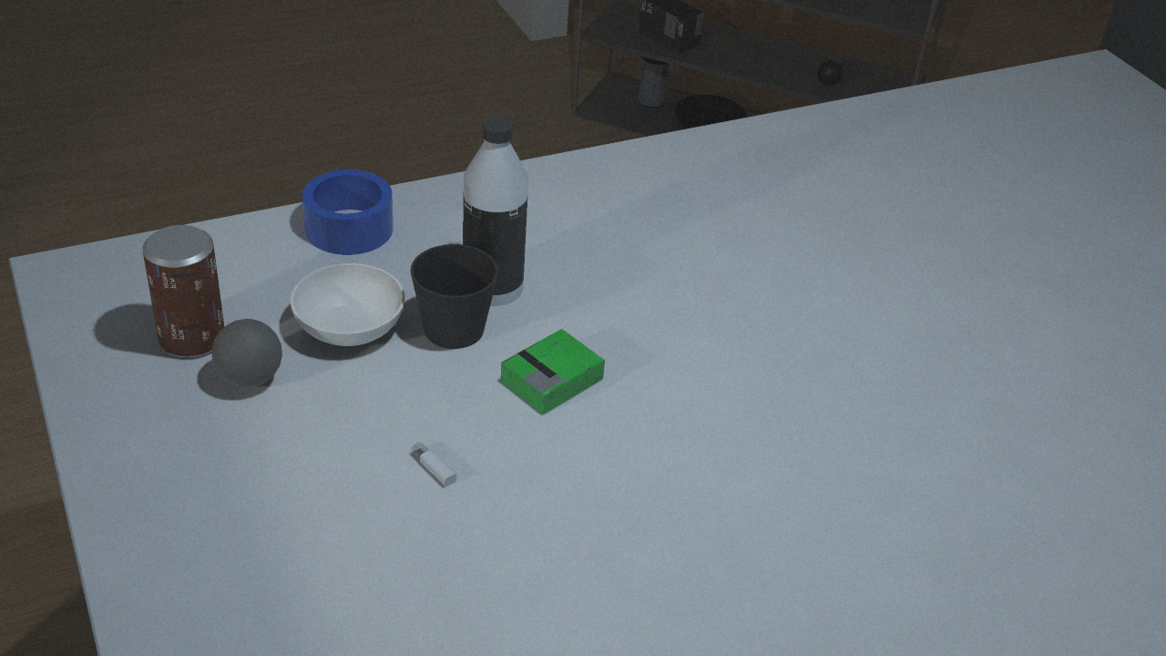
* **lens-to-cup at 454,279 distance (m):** 1.43
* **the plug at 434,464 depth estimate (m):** 1.26
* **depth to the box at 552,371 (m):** 1.35
